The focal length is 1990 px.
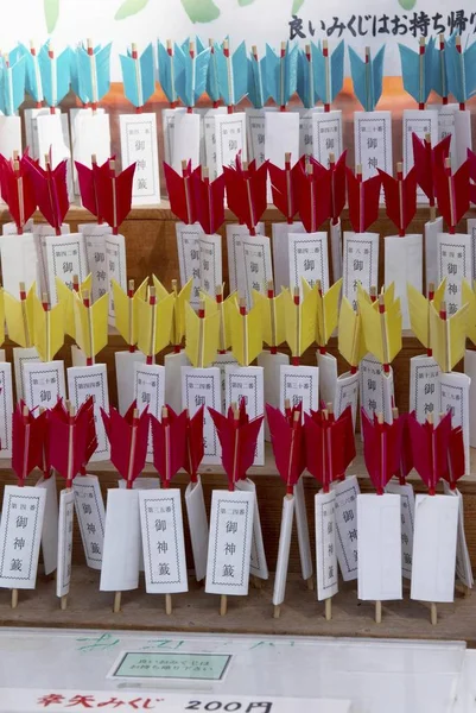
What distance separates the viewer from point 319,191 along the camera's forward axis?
411 centimetres

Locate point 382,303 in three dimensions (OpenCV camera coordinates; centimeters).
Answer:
(27, -10, 376)

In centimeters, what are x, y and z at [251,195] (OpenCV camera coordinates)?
(3, -34, 415)

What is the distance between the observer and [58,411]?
3.73 m

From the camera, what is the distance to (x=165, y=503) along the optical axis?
3.70 metres

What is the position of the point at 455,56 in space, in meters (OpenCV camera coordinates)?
(0.49, -0.68, 4.52)

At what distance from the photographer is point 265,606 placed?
386 centimetres

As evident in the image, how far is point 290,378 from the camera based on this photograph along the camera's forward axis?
12.9ft

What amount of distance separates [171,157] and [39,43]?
526mm

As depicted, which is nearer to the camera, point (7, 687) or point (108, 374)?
point (7, 687)

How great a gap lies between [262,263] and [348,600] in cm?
78

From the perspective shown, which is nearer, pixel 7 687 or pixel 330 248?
pixel 7 687

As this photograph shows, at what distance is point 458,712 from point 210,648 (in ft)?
1.79

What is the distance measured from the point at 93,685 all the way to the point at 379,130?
1636mm

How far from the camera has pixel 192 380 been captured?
3979 millimetres

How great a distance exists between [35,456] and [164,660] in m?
0.49

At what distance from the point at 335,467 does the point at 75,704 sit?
2.20ft

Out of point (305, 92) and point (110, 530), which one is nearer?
point (110, 530)

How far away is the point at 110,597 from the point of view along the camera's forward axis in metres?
3.94

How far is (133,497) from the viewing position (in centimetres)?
373

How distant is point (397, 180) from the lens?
13.4ft
